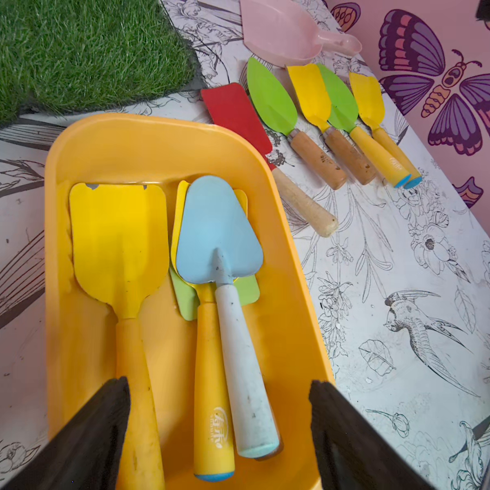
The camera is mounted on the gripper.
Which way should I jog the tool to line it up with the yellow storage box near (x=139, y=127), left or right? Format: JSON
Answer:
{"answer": "left"}
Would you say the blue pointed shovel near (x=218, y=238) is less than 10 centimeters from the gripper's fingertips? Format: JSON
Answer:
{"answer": false}
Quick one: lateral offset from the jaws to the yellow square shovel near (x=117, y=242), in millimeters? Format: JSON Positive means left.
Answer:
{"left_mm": 76}
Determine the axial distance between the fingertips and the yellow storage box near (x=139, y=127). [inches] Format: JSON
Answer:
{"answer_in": 6.0}
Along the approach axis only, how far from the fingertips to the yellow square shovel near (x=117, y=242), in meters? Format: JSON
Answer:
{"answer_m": 0.116}
